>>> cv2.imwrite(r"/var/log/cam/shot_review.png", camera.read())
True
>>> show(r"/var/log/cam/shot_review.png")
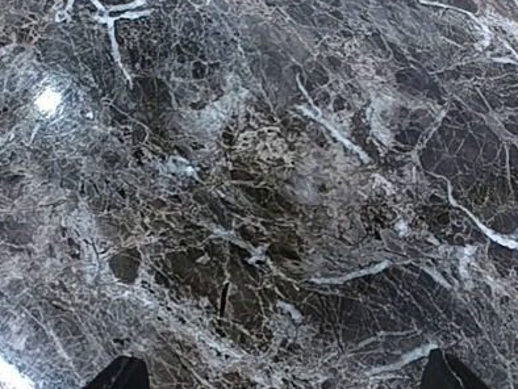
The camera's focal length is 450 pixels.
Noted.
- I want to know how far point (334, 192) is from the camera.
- 22.7 cm
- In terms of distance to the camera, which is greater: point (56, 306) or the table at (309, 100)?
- the table at (309, 100)
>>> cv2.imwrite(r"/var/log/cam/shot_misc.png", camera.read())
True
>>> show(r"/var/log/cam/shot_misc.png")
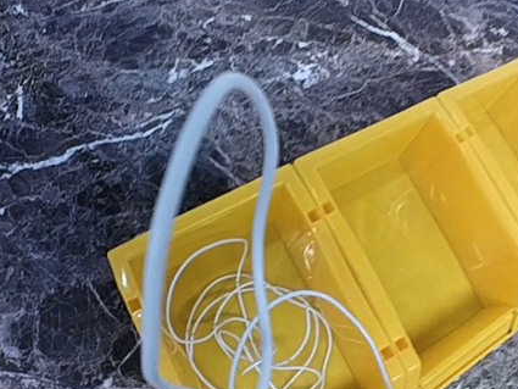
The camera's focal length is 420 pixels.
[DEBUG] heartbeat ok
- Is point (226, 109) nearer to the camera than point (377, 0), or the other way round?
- point (226, 109)
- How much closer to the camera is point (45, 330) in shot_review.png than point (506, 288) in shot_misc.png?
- 6.6 cm
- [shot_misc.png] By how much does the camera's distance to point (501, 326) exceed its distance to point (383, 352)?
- 4.3 cm
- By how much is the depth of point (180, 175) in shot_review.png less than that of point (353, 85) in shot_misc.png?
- 14.5 cm
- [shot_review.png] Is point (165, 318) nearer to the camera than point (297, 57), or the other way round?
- point (165, 318)
